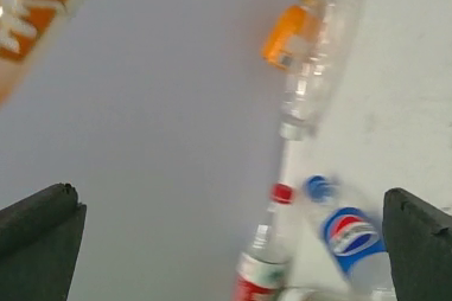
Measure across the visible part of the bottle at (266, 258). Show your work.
Actual size ~ 6.7 cm
Edges: (242, 253), (288, 264)
Apparent size = sqrt((288 - 242)**2 + (264 - 253)**2) = 47 px
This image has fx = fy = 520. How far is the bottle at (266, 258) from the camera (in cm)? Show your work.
Distance from the camera = focal length * actual size / apparent size = 520 * 6.7 / 47 = 74.1 cm
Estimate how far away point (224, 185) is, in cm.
77.4
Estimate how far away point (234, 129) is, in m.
0.77
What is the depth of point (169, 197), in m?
0.74
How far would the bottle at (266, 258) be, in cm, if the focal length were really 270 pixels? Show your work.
Distance from the camera = focal length * actual size / apparent size = 270 * 6.7 / 47 = 38.5 cm
